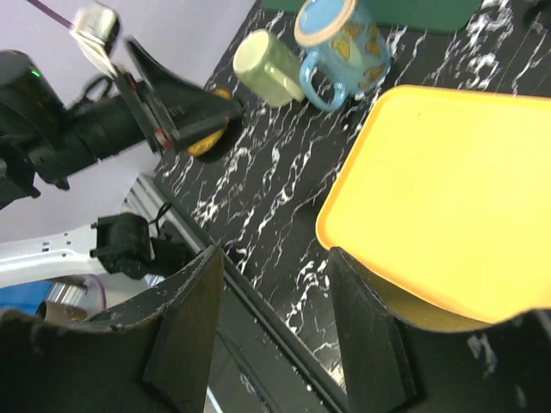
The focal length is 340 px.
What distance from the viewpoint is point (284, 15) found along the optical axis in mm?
634

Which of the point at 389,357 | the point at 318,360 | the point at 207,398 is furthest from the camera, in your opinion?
the point at 207,398

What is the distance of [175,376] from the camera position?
83 mm

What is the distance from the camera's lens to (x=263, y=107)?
1.933 feet

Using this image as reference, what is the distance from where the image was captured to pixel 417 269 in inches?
13.60

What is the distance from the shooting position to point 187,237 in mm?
604

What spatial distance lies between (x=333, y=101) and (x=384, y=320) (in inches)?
16.88

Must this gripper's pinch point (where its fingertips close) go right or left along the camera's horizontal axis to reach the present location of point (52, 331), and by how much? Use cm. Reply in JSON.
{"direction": "left", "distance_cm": 2.6}

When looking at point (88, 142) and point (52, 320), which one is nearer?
point (88, 142)

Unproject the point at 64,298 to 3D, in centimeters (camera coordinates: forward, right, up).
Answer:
(82.7, -53.2, -22.0)

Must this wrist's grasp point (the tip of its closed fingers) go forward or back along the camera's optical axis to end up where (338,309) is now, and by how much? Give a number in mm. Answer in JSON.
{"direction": "back", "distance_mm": 25}

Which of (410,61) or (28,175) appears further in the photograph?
(410,61)

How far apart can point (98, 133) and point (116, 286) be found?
0.503 metres

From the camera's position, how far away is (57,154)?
11.92 inches

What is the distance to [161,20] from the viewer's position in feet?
2.177

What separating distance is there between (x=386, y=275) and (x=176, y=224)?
41.4cm

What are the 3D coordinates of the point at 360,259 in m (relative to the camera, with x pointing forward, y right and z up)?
(0.388, 0.094, -0.057)

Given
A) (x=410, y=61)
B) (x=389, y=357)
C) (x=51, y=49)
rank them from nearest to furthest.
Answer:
(x=389, y=357)
(x=410, y=61)
(x=51, y=49)

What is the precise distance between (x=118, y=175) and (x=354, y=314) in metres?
0.786

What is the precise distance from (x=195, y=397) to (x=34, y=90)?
11.43 inches

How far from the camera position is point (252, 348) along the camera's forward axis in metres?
0.444

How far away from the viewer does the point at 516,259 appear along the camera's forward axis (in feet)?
0.973

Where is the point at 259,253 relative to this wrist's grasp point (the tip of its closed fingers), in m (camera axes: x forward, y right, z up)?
(0.342, -0.026, -0.043)

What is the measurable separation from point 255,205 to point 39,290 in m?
0.745

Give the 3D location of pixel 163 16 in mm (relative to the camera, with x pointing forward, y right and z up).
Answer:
(662, -229, 384)

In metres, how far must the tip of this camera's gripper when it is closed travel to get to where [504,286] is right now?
0.254

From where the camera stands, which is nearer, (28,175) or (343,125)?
(28,175)
